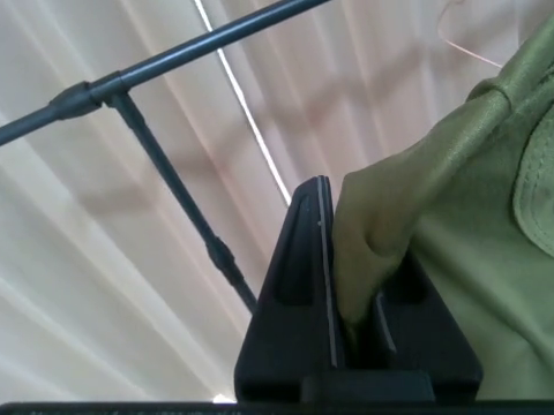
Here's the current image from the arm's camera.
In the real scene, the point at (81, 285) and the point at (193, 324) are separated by 30.4 cm, point to point.
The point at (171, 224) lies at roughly 88.0 cm from the camera.
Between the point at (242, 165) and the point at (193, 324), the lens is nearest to the point at (242, 165).
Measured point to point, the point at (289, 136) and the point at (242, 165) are 11.8 cm apart.
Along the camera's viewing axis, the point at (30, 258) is 90.7 cm out.
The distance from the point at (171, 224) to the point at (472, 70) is 75.1 cm.
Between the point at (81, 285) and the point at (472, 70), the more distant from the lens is the point at (81, 285).
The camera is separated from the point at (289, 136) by 80.2 cm.
